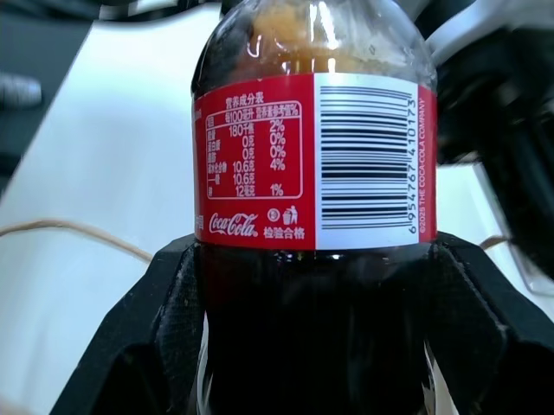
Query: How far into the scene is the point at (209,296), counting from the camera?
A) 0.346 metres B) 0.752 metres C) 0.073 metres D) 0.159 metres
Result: C
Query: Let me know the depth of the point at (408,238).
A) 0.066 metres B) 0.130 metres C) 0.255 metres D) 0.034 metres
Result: A
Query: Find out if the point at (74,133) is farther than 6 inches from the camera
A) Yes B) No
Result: A
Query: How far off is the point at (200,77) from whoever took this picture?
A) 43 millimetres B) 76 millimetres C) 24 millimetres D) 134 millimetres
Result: B
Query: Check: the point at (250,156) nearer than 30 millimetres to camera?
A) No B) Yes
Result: A
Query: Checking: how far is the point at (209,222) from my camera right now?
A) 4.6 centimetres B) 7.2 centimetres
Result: B
